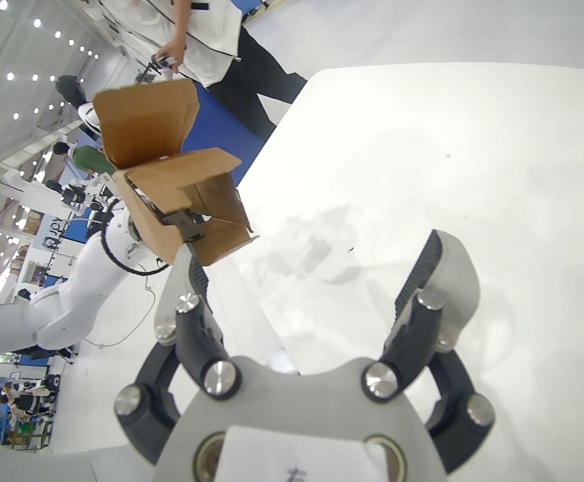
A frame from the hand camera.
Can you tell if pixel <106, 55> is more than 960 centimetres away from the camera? No
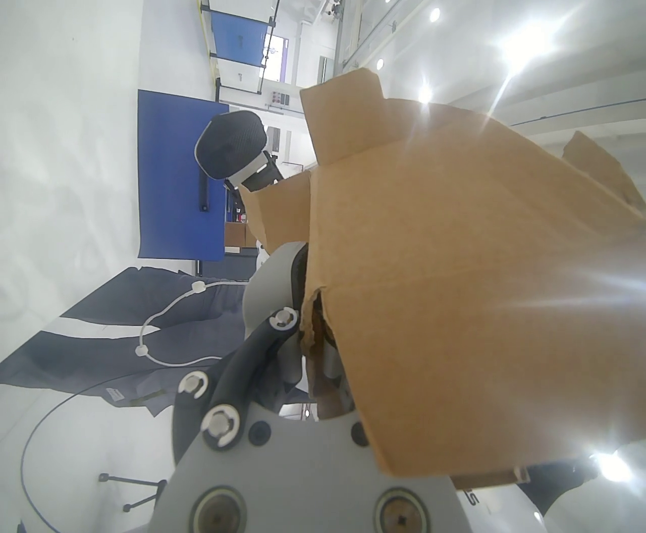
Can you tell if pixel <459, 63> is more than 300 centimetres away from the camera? Yes
